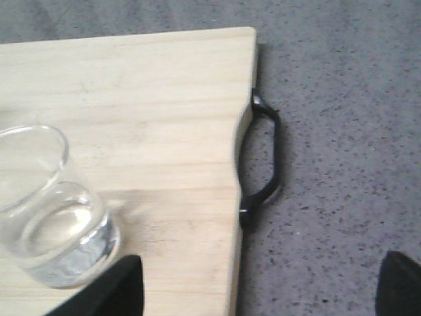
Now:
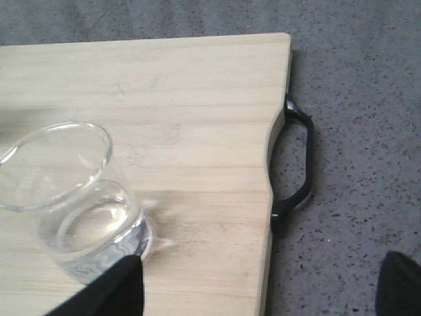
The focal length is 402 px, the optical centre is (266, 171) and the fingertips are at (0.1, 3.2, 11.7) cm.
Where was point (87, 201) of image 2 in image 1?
[49, 204]
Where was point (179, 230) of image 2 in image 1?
[146, 229]
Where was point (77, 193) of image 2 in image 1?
[36, 196]
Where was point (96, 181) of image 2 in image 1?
[55, 183]
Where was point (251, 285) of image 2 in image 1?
[221, 281]
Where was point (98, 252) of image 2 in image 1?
[64, 255]
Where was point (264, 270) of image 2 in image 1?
[233, 266]
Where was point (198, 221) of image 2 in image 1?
[166, 220]
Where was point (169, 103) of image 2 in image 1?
[134, 101]
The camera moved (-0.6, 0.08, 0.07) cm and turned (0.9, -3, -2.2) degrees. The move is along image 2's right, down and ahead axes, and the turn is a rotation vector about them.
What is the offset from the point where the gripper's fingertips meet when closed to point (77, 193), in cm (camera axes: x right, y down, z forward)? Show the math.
In image 1: (36, 196)
Lens distortion: small
With the camera's turn undone = (36, 196) rotated by (-0.9, 3, 2.2) degrees = (62, 193)
Disparity in x = 62 - 77 = -15 px
Pixels from centre = 62 - 266 = -204 px
Depth = (focal length · move right - pixels from centre · move ahead) / disparity = (402 · (-0.6) - (-204) · 0.07) / (-15) = (-241.2 - (-14.28)) / (-15) = -226.92 / (-15) = 15.1 cm
Right of the camera = (x - centre x) · depth / focal length = (77 - 266) · 15.1 / 402 = -7.1 cm
Down from the camera = (y - centre y) · depth / focal length = (193 - 171) · 15.1 / 402 = 0.8 cm
From the fingertips = (right, down, depth) - fingertips = (-7.1, 0.8, 15.1) - (0.1, 3.2, 11.7) = (-7.2, -2.4, 3.4) cm
Between the fingers? no
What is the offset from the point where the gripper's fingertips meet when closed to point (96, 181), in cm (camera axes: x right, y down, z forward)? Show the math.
In image 1: (55, 183)
Lens distortion: small
With the camera's turn undone = (55, 183) rotated by (-0.9, 3, 2.2) degrees = (81, 181)
Disparity in x = 81 - 96 = -15 px
Pixels from centre = 81 - 266 = -185 px
Depth = (focal length · move right - pixels from centre · move ahead) / disparity = (402 · (-0.6) - (-185) · 0.07) / (-15) = (-241.2 - (-12.95)) / (-15) = -228.25 / (-15) = 15.2 cm
Right of the camera = (x - centre x) · depth / focal length = (96 - 266) · 15.2 / 402 = -6.4 cm
Down from the camera = (y - centre y) · depth / focal length = (181 - 171) · 15.2 / 402 = 0.4 cm
From the fingertips = (right, down, depth) - fingertips = (-6.4, 0.4, 15.2) - (0.1, 3.2, 11.7) = (-6.5, -2.8, 3.5) cm
Between the fingers? no
